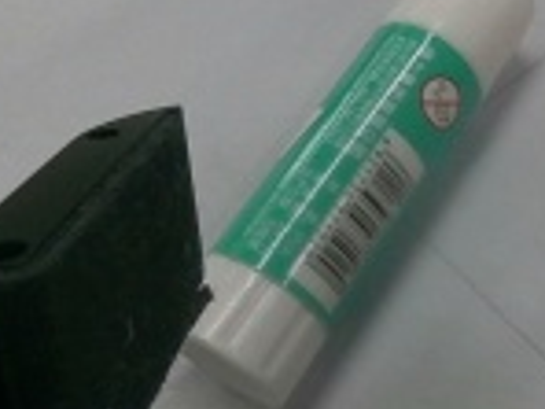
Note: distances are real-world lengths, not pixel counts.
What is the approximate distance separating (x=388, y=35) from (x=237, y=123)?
0.141 feet

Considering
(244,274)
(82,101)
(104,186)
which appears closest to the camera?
(104,186)

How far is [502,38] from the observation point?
0.509 feet

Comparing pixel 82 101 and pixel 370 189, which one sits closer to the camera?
pixel 370 189

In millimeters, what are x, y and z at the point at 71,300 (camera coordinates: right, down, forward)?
(-19, 9, 81)

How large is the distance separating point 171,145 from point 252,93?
0.079m

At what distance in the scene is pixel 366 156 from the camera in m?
0.138

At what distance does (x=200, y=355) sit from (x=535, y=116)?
8.4cm

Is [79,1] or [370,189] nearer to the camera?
[370,189]

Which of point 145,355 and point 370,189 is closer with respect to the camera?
point 145,355

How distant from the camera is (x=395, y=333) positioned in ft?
0.474

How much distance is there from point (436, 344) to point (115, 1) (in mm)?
120

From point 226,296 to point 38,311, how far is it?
5.4 centimetres

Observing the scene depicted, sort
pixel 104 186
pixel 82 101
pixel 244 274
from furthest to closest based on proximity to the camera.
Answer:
pixel 82 101
pixel 244 274
pixel 104 186

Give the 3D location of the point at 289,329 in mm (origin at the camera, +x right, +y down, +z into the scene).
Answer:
(3, 20, 129)

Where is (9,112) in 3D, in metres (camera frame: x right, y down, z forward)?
(-0.057, -0.020, 0.195)

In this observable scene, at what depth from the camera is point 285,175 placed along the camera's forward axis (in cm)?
13.9

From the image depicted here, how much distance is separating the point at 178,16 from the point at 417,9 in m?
0.070

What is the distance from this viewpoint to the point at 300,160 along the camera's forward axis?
14.0cm

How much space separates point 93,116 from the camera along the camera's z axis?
0.189m

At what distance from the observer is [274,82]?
0.183 meters

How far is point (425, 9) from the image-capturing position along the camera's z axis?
15.2cm

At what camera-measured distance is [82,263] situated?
0.274 feet
